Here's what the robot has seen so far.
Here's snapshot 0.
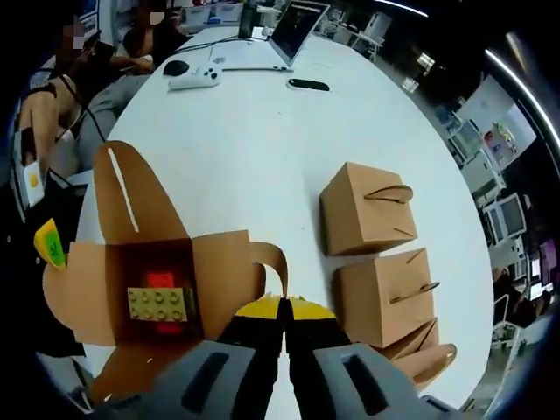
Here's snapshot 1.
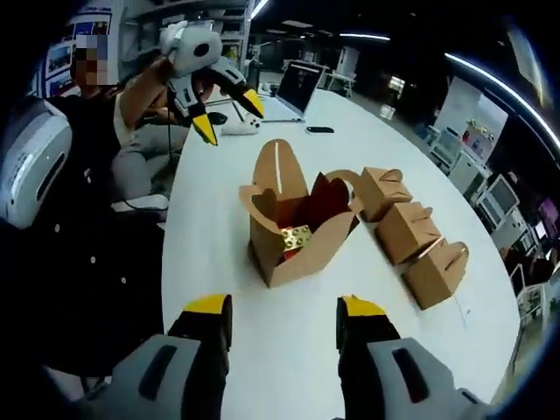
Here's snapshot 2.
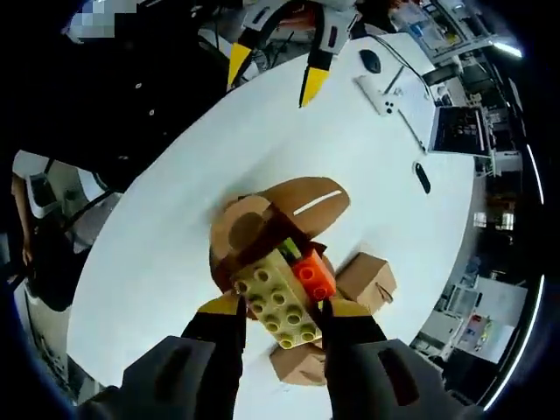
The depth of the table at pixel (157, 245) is 249 millimetres.
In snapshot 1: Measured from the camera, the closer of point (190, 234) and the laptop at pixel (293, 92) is point (190, 234).
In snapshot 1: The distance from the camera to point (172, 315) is 201 millimetres.
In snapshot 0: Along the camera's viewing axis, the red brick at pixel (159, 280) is 146 millimetres out.
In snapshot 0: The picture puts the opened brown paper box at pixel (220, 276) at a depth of 122 millimetres.
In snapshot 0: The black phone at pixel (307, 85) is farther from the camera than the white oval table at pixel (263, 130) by 100 millimetres.
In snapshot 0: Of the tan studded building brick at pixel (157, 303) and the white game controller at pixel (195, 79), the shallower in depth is the tan studded building brick.
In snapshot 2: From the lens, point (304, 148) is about 329 millimetres away.
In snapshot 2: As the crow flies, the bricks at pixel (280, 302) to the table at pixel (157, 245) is 260 millimetres.
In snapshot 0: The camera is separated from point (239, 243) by 133 millimetres.
